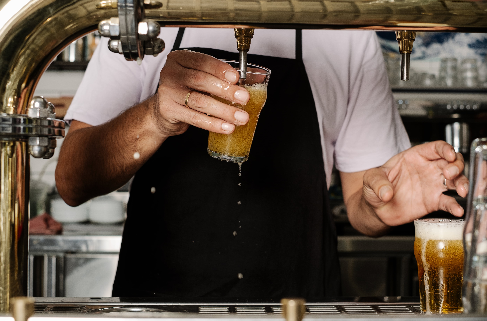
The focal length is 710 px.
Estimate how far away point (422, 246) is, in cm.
75.0
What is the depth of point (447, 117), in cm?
209.9
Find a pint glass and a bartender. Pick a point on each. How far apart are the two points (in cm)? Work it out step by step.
Pint glass: at (246, 131), depth ~ 81.9 cm
Bartender: at (277, 174), depth ~ 110.0 cm
Gap across the image ~ 7.4 cm
Depth gap = 110.0 - 81.9 = 28.1 cm
Total distance = sqrt(gap across the image**2 + depth gap**2) = sqrt(7.4**2 + 28.1**2) = 29.1 cm
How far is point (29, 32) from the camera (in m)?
0.63
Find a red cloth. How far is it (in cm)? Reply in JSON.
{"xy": [44, 225], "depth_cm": 178.9}
